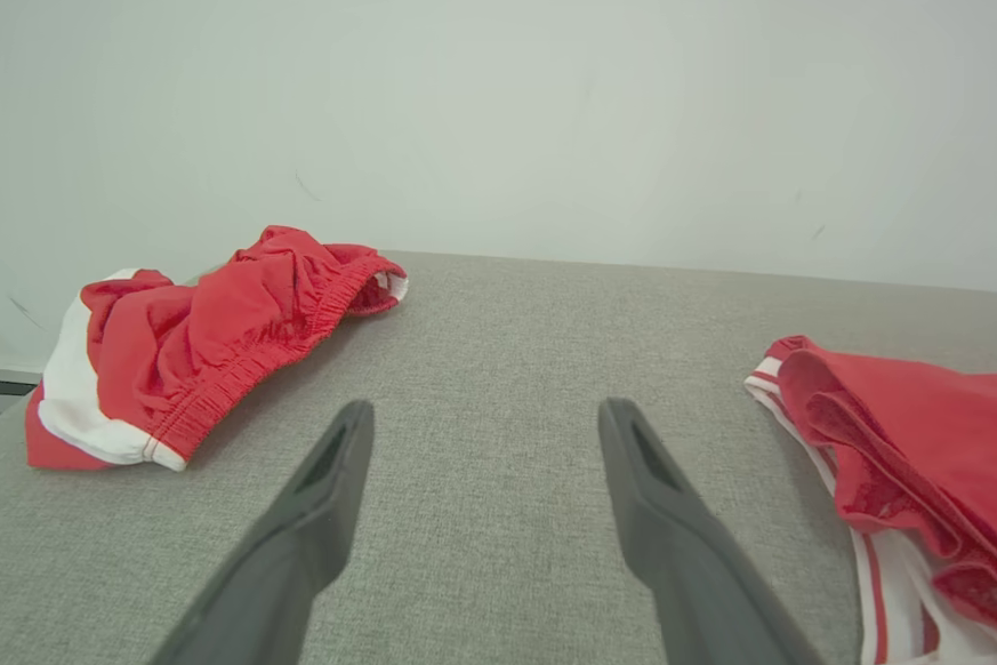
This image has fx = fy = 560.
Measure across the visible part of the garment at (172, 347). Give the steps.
True size ≈ 21.0 cm
Opposite edges: (29, 458), (314, 239)
Size in the image = sqrt((314 - 29)^2 + (458 - 239)^2) = 359 px
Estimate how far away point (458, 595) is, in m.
0.205
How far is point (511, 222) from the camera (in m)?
0.624
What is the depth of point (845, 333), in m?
0.351
